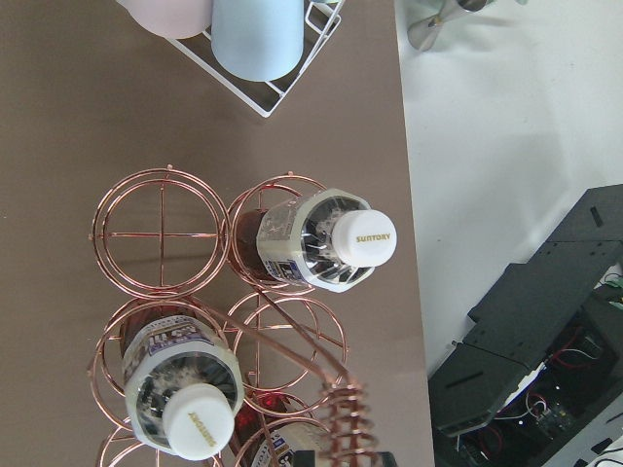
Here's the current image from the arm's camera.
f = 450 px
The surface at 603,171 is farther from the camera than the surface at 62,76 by 10.7 in.
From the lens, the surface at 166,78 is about 17.1 in away.
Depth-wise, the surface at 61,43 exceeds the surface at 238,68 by 2.3 in.
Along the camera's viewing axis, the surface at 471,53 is 25.0 in out.
